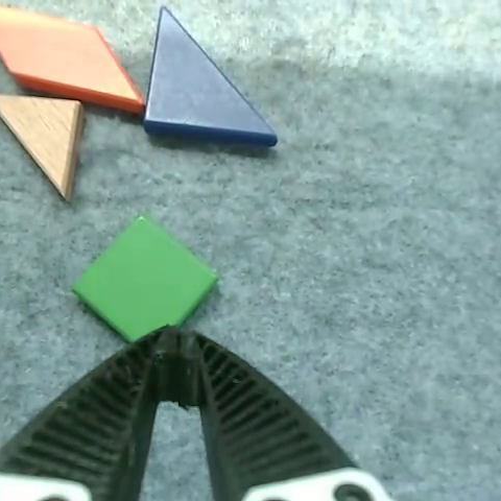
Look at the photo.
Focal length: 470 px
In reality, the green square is 36 millimeters wide.
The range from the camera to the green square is 157 millimeters.
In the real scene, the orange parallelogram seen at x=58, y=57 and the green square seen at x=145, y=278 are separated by 86 millimeters, point to point.
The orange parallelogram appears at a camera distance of 170 millimeters.
